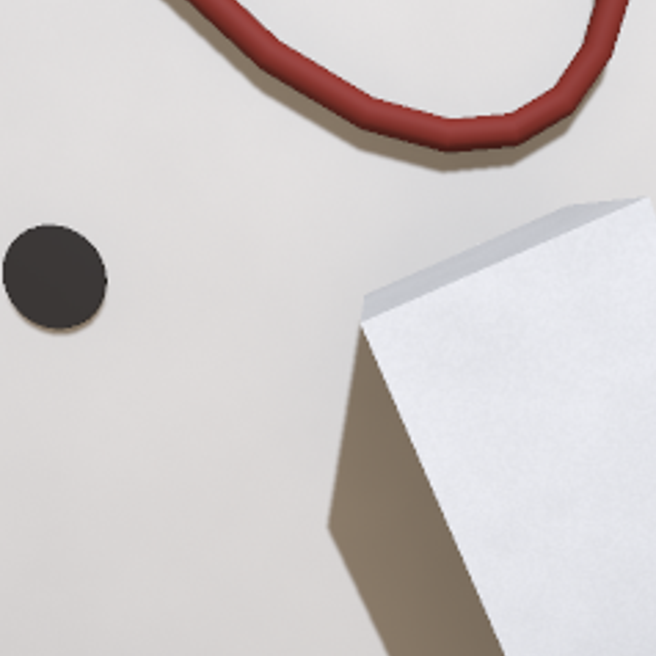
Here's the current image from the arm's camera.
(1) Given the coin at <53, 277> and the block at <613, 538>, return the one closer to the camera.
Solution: the block
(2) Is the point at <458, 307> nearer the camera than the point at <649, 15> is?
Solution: yes
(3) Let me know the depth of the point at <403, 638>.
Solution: 220mm
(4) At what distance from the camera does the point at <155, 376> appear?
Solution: 217mm
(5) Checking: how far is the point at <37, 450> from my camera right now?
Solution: 220mm
